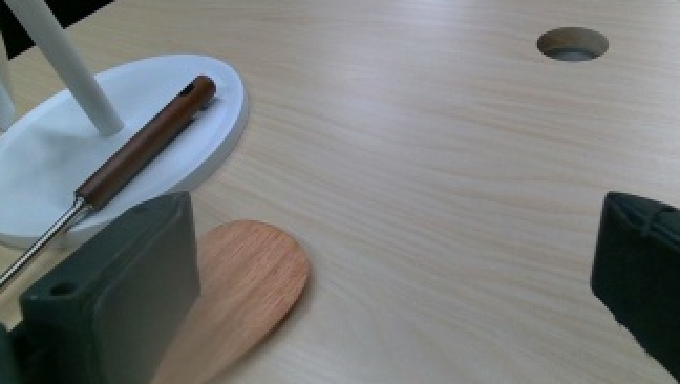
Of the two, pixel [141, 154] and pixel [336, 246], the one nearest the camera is pixel [336, 246].
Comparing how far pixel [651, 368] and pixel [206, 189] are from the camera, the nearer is pixel [651, 368].
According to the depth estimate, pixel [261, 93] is 14.4 inches from the camera.
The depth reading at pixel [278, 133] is 12.8 inches.
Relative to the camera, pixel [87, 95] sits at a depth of 12.7 inches.
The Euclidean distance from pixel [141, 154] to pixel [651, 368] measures 11.7 inches.
